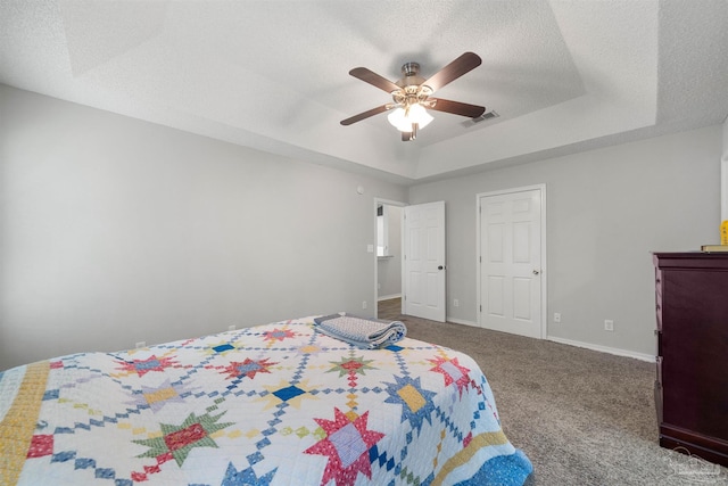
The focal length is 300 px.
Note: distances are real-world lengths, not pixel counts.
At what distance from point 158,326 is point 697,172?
5.39 m

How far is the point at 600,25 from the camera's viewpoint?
1.87 meters

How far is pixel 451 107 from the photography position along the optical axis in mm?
2383

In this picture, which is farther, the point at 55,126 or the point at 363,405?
the point at 55,126

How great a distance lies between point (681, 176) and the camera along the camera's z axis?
119 inches

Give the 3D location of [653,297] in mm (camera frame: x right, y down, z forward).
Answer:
(3041, 574, 3154)

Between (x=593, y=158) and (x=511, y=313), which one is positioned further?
(x=511, y=313)

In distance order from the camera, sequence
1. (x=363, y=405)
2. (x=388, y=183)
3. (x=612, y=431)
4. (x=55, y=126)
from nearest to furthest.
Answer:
(x=363, y=405) < (x=612, y=431) < (x=55, y=126) < (x=388, y=183)

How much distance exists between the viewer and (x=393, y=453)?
0.98 meters

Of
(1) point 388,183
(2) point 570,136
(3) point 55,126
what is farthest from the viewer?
(1) point 388,183

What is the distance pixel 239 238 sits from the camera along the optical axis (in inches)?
132

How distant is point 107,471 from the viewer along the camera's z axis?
710mm

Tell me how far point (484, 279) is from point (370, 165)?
2.36 m

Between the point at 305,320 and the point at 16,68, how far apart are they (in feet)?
8.46

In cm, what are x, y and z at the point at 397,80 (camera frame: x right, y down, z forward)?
(31, -149, 274)

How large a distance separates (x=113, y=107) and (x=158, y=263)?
1368 millimetres

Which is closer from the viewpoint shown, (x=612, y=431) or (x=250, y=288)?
(x=612, y=431)

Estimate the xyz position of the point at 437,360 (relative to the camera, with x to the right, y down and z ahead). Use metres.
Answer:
(0.36, 0.58, 1.48)

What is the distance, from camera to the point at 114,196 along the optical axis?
2.57 metres

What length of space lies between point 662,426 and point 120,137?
447 centimetres

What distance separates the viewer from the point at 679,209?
3.04 metres

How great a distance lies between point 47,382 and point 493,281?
176 inches

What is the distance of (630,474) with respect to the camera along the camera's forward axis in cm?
158
